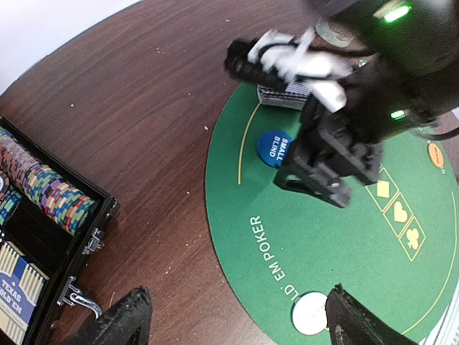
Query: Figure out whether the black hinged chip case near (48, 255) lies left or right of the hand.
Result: Left
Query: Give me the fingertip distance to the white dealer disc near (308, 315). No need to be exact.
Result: 0.17 m
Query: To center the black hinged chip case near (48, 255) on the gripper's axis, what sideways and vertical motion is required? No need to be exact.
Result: 0.19 m left, 0.06 m down
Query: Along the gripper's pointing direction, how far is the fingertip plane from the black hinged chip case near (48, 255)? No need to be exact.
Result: 0.07 m
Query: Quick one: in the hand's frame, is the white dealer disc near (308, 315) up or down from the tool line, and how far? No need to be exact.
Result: 0.14 m down
